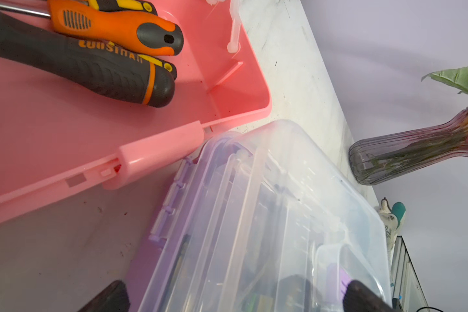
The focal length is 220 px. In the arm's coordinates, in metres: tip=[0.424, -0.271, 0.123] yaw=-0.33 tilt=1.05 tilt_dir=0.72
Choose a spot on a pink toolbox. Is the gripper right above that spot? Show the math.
Pink toolbox: at (33, 140)
Where the gripper would land: (153, 280)
Gap right in the image ≈ -0.090 m
Gap up in the image ≈ 0.079 m
Image right, in the arm's axes = (cos(yaw), sin(yaw)) = (cos(-0.33), sin(-0.33)) = (0.946, -0.324)
Image up, in the arm's axes = (-sin(yaw), cos(yaw)) = (0.324, 0.946)
Move = gap right * image right + gap up * image up = -0.090 * (0.946, -0.324) + 0.079 * (0.324, 0.946) = (-0.060, 0.104) m
Goal = tip + move = (0.424, -0.271) + (-0.060, 0.104) = (0.364, -0.167) m
Length of the move = sqrt((-0.060)^2 + 0.104^2) = 0.120 m
Lined up (within 0.02 m)? 0.120 >= 0.02, so no
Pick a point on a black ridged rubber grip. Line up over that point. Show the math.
Black ridged rubber grip: at (113, 73)
Where the gripper would land: (153, 280)
Gap right in the image ≈ -0.060 m
Gap up in the image ≈ 0.124 m
Image right, in the arm's axes = (cos(yaw), sin(yaw)) = (cos(-0.33), sin(-0.33)) = (0.946, -0.324)
Image up, in the arm's axes = (-sin(yaw), cos(yaw)) = (0.324, 0.946)
Move = gap right * image right + gap up * image up = -0.060 * (0.946, -0.324) + 0.124 * (0.324, 0.946) = (-0.017, 0.137) m
Goal = tip + move = (0.424, -0.271) + (-0.017, 0.137) = (0.407, -0.134) m
Length of the move = sqrt((-0.017)^2 + 0.137^2) = 0.138 m
Lined up before moving (within 0.02 m)? 0.138 >= 0.02, so no
